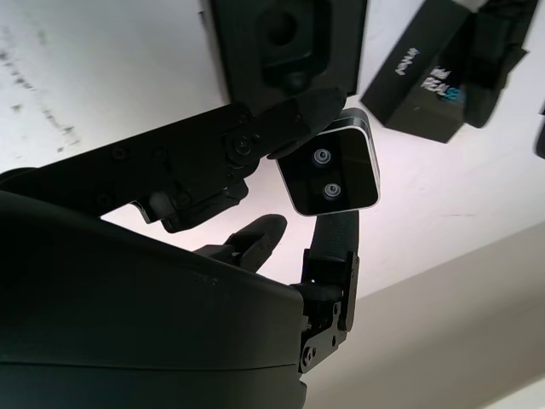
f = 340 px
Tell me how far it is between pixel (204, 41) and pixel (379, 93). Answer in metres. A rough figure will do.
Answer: 0.14 metres.
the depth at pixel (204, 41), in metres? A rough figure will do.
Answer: 0.20 metres.
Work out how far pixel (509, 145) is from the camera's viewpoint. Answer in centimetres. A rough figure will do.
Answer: 39 centimetres.
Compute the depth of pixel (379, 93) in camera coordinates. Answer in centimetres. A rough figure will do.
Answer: 27 centimetres.
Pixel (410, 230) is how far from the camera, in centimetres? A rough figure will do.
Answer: 45 centimetres.
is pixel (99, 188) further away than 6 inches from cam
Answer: No.
